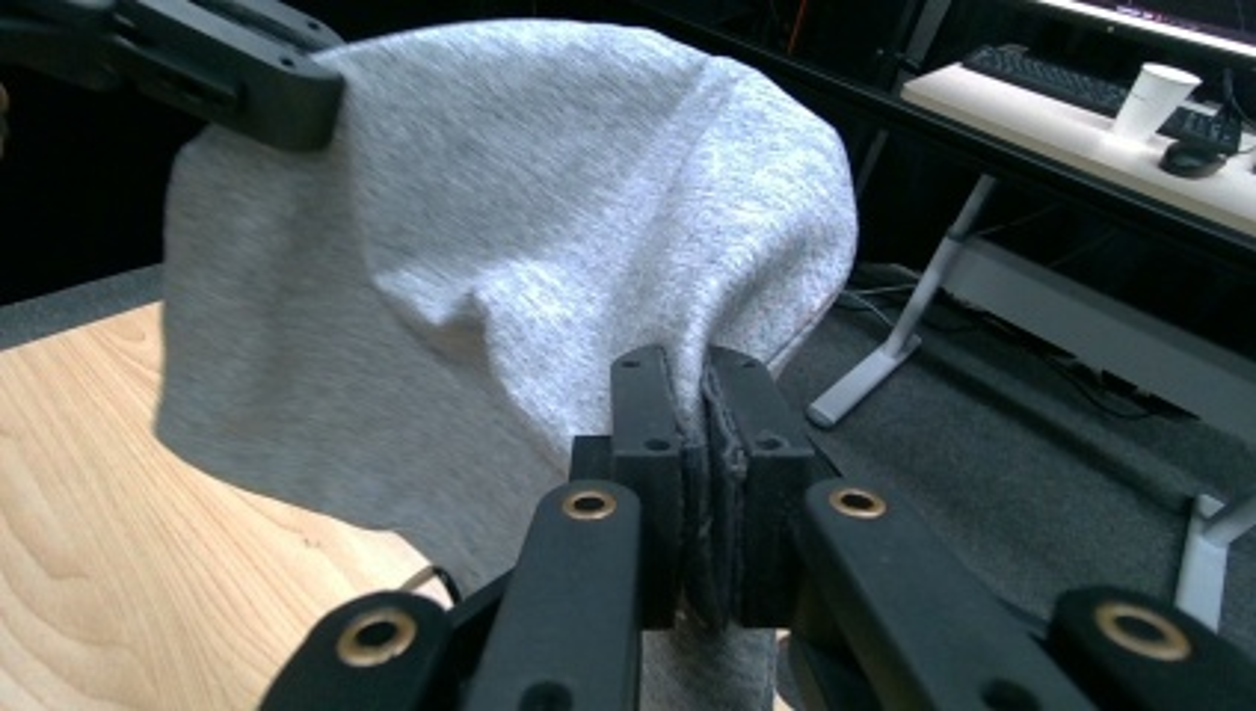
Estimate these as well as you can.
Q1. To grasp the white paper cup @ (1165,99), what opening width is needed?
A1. 6.6 cm.

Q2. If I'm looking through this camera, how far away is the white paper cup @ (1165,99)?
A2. 93.1 cm.

